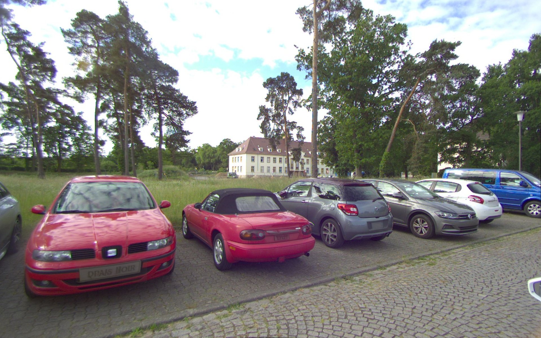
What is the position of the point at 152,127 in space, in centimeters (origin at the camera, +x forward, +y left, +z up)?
(4248, 1837, 637)

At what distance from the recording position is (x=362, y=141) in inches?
1696

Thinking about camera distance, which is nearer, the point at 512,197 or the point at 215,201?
the point at 215,201

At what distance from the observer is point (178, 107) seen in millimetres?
47465

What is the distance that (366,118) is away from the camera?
4523 cm

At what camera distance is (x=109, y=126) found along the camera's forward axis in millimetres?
49470

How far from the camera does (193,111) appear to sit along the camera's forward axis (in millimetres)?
45855

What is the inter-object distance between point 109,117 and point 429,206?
54.5m

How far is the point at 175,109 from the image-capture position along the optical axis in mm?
47737

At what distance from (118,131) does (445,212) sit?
49835 millimetres

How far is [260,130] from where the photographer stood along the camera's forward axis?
2225 inches

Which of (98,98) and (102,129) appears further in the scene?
(102,129)

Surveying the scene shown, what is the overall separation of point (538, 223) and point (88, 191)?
13560 mm

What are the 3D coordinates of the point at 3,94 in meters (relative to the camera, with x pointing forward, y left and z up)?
(74.81, 72.60, 19.88)

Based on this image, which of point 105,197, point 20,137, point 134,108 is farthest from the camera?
point 20,137

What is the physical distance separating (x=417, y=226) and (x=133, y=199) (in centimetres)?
687

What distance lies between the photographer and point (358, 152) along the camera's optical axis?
4565 cm

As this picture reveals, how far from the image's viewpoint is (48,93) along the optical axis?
44035 mm

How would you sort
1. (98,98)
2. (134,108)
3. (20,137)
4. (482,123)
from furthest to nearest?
(20,137)
(482,123)
(134,108)
(98,98)

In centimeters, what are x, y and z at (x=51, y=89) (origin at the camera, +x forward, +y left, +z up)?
(4188, 3335, 1184)

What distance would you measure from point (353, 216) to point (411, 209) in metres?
2.60

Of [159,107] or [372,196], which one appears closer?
[372,196]

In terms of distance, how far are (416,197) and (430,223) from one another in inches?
30.8
